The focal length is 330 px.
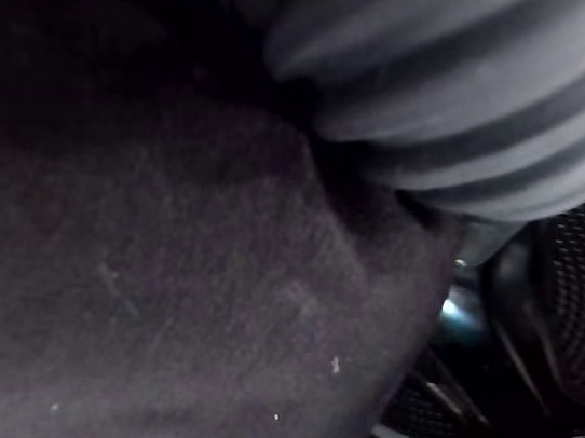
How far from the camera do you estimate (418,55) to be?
2.59 inches

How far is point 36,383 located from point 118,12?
7.4 centimetres

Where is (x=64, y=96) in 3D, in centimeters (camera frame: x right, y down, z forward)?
(-3.9, -2.1, 5.6)

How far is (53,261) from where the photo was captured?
0.062 metres

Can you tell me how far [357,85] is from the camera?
6.9cm

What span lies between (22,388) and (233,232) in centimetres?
5.7

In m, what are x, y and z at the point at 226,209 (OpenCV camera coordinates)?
(-0.014, -0.002, 0.067)

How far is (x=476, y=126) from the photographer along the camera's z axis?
0.214 feet

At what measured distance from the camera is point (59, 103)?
5.6 centimetres

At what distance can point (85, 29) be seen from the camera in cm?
5.3

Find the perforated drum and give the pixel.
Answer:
(571, 330)

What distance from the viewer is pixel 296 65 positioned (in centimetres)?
6.8

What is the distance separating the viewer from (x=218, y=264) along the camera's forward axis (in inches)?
2.62

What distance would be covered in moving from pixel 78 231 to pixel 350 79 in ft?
0.201
